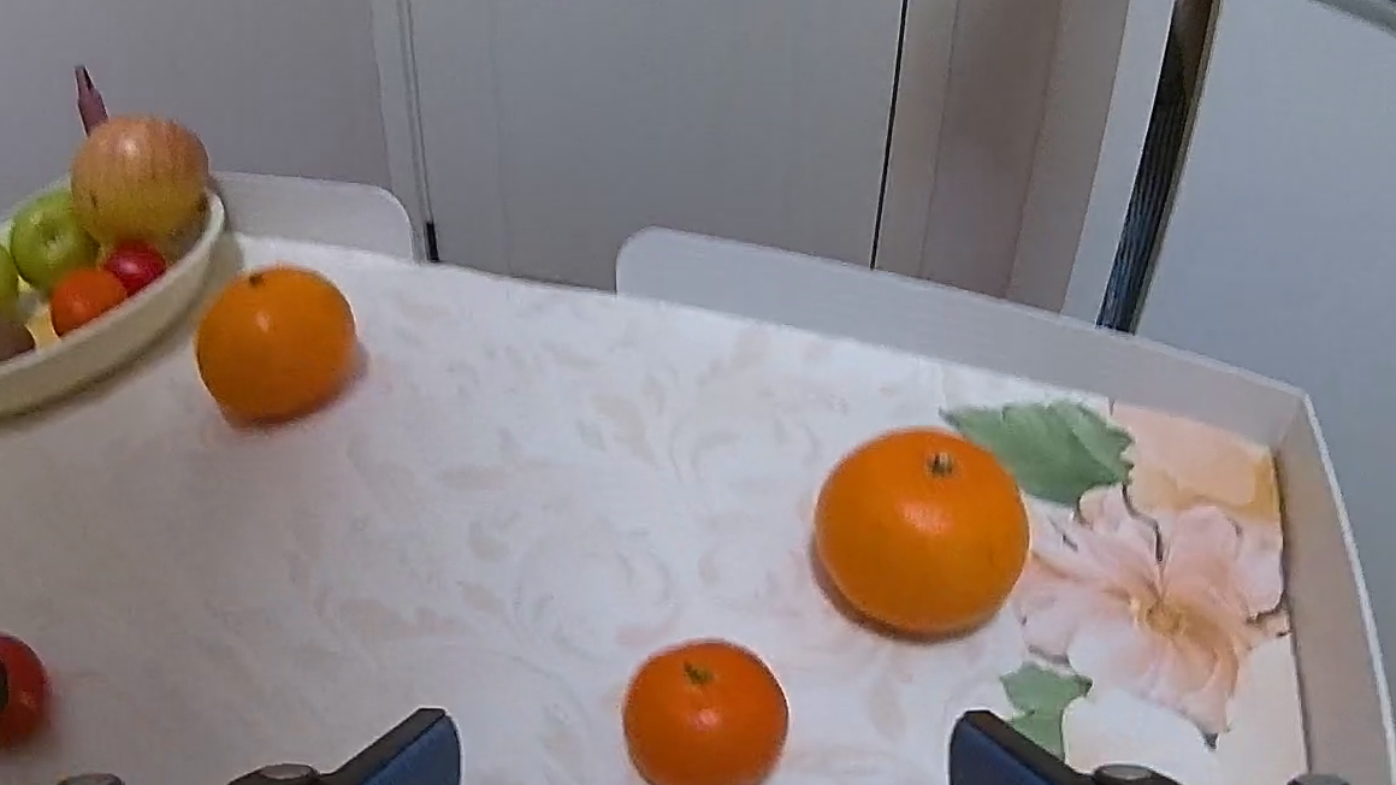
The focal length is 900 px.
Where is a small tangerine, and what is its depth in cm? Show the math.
Location: (705, 722)
Edge pixels: (623, 727), (789, 719)
Apparent span = √((789 − 623)² + (727 − 719)²) = 166 px
Real span ≈ 3.7 cm
Depth = focal length × real span ÷ apparent span = 900 × 3.7 ÷ 166 = 20.1 cm
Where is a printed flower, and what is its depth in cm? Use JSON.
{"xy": [1157, 590], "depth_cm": 25.4}
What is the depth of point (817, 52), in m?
1.07
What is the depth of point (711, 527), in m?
0.27
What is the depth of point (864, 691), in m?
0.23
